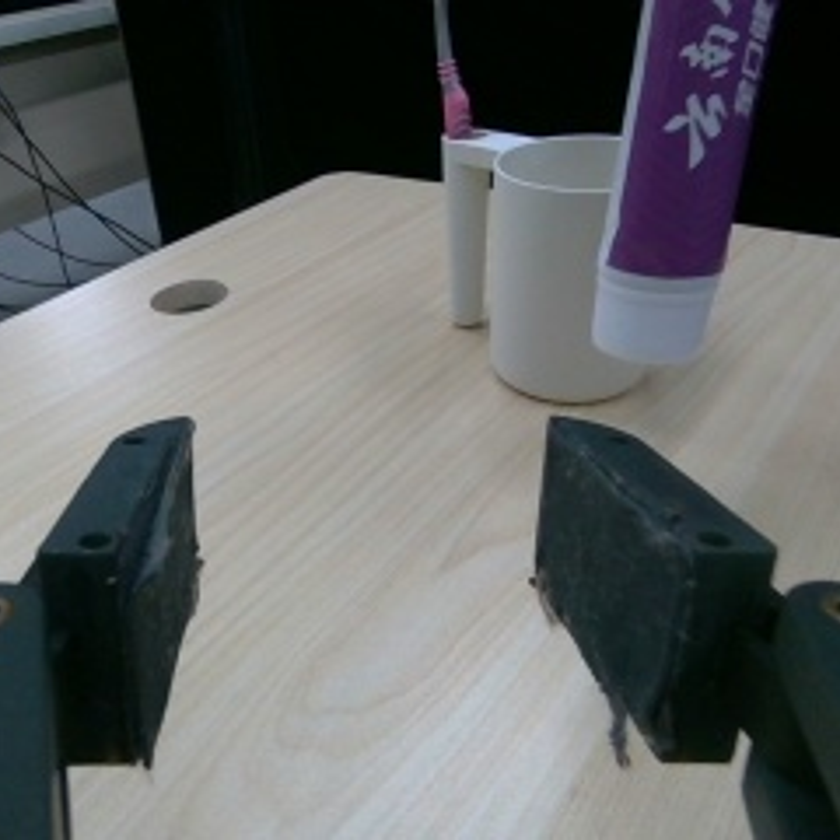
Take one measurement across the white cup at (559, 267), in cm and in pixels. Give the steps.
Physical size ≈ 11.6 cm
Edges: (550, 137), (569, 399)
Apparent size = √((569 - 550)² + (399 - 137)²) = 263 px
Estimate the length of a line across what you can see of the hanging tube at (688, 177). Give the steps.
Physical size ≈ 2.7 cm
Edges: (618, 163), (738, 188)
Apparent size = √((738 - 618)² + (188 - 163)²) = 123 px
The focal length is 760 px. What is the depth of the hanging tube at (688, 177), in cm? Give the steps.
Depth = focal length × physical size / apparent size = 760 × 2.7 / 123 = 16.7 cm
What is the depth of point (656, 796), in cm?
19.0
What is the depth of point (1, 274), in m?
2.096
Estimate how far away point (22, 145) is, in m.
1.579
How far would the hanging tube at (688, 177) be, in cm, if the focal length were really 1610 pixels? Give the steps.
Depth = focal length × physical size / apparent size = 1610 × 2.7 / 123 = 35.3 cm
